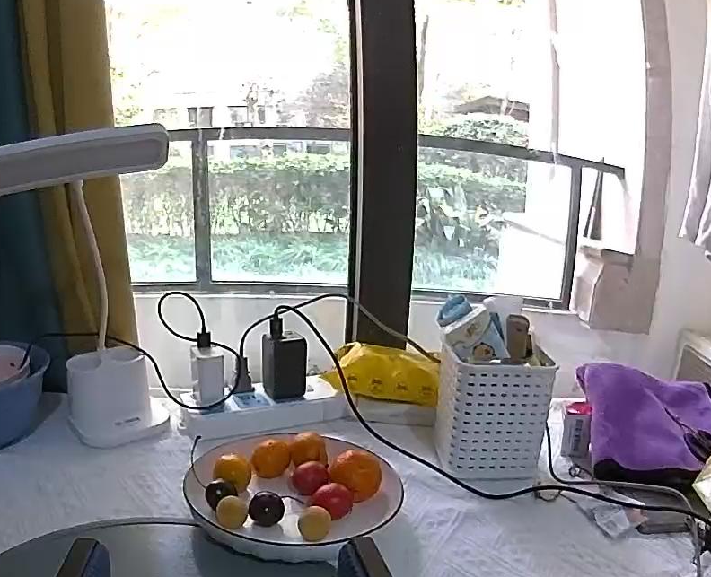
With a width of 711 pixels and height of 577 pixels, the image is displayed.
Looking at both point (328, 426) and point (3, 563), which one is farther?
point (328, 426)

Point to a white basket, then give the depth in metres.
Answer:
(495, 414), 0.484 metres

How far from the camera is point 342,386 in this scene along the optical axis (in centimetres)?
61.1

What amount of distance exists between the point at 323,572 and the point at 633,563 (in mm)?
260

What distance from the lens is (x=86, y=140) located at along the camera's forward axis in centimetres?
38.3

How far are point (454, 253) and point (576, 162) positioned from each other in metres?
0.69

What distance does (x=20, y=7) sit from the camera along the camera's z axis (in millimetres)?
439

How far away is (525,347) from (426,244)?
6.331 ft

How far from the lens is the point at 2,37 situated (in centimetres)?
44.5

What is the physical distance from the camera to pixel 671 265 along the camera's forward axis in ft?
6.82

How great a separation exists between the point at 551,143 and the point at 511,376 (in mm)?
2087

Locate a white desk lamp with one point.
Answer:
[114,402]

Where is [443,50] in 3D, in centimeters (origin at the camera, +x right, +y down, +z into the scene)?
(41.3, -101.5, 219.6)

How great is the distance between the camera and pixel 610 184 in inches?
87.55

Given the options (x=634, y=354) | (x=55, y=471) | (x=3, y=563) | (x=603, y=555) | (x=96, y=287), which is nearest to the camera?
(x=3, y=563)

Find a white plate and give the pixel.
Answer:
(379,513)

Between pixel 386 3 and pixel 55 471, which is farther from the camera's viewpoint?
pixel 386 3

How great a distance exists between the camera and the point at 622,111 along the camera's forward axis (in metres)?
2.08

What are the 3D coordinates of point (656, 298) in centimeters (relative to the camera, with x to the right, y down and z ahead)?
(129.6, -2.7, 212.3)

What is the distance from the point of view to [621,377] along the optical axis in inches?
22.11
